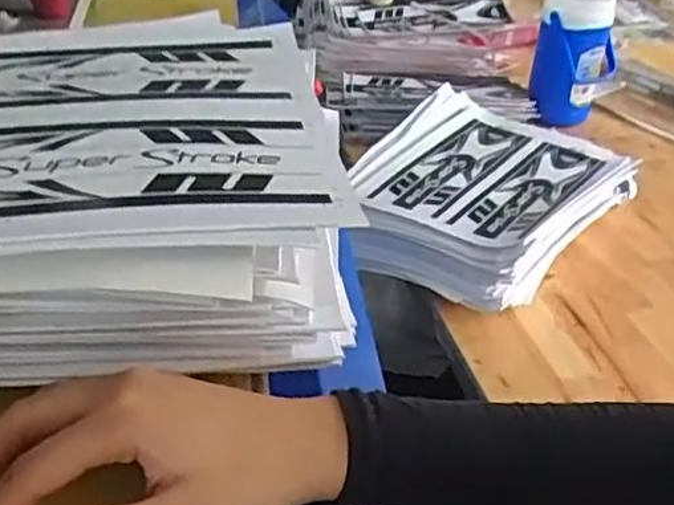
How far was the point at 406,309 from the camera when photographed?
1256 mm

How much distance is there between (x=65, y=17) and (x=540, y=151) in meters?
0.63

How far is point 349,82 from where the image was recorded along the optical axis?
4.035 ft

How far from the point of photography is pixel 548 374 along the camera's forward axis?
80.2cm

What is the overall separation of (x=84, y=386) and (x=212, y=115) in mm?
160

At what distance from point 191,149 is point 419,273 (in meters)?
0.53

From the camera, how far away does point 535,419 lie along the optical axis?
1.204 ft

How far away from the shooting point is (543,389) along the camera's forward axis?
2.591ft

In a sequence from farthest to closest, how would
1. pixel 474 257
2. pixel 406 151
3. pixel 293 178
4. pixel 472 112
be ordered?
pixel 472 112
pixel 406 151
pixel 474 257
pixel 293 178

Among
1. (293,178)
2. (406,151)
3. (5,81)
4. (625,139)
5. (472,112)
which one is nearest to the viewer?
(293,178)

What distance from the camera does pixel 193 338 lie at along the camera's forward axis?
36.6cm

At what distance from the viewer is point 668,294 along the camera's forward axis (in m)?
0.91

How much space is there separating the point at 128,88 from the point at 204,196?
13.9 centimetres

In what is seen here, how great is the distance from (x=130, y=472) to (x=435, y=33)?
1145 mm

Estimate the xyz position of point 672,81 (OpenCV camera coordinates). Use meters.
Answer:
(0.598, -0.306, 1.377)

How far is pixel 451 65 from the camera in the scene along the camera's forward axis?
4.385ft

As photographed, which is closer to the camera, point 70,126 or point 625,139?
point 70,126

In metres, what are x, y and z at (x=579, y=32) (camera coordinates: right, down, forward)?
(0.375, -0.341, 1.200)

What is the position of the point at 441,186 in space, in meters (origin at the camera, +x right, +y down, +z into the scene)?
(0.127, -0.081, 0.948)

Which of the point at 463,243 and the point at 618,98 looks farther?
the point at 618,98

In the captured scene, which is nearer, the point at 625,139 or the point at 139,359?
the point at 139,359

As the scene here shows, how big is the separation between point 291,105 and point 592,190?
0.65 meters

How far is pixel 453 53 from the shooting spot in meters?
1.34
